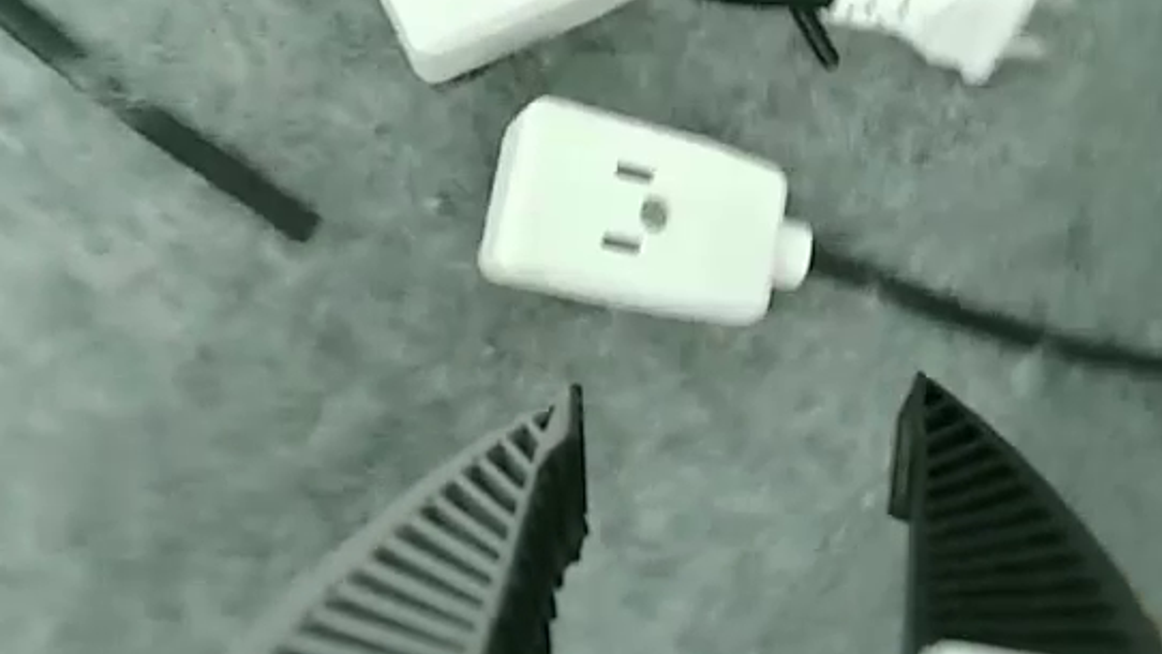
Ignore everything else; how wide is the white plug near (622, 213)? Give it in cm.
approx. 3.1 cm
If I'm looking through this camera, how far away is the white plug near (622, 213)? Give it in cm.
approx. 16.2 cm
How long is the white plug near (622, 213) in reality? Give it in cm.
approx. 5.9 cm
